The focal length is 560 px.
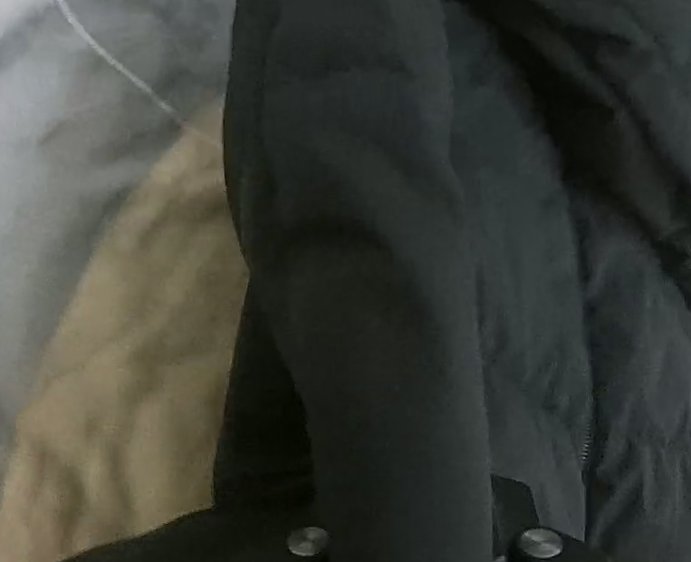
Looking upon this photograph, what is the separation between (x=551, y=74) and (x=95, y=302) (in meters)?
0.276

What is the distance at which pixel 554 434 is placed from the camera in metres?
0.249

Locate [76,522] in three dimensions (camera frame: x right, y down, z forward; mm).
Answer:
(-82, 70, 141)

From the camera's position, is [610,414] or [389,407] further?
[610,414]

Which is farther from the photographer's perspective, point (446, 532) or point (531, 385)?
point (531, 385)

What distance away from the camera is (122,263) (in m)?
0.167

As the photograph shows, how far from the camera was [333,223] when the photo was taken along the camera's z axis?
0.096 m

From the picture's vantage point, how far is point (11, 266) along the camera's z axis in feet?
0.462

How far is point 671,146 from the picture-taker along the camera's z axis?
313 mm

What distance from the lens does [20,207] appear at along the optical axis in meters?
0.144

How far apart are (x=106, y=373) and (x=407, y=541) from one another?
0.118 meters

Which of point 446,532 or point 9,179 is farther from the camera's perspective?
point 9,179

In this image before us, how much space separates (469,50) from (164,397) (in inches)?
8.72

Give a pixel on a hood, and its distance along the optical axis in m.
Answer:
[631,17], 0.259 m

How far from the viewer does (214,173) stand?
190 mm

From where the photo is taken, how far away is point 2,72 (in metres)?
0.139

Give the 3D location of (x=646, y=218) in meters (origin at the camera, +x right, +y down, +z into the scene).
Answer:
(0.226, -0.048, 0.377)

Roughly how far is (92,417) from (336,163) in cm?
11.0
